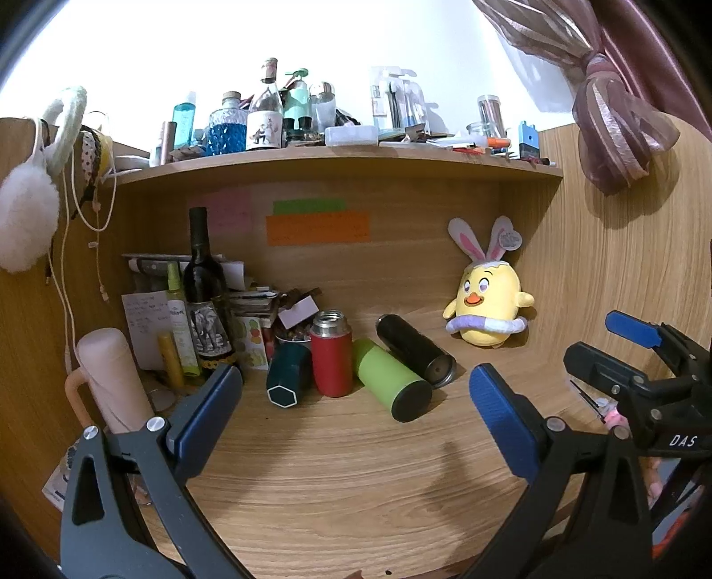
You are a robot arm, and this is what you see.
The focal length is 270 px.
Query: Hit the wine bottle at pixel (206, 294) sideways toward the farthest side edge of the frame. Which way is that, left or right?
Result: right
Query: Compared with the left side of the image, does the right side show less or more of the yellow chick plush?
Result: more
Query: Taking x to grow rightward, would the offset dx = x_object - x_centre for the yellow chick plush be negative or positive?
Result: positive
Query: After rotating the frame by 180°, which direction from the wine bottle at pixel (206, 294), right or left, would you look to find the black cup at pixel (415, 352)?
Result: left
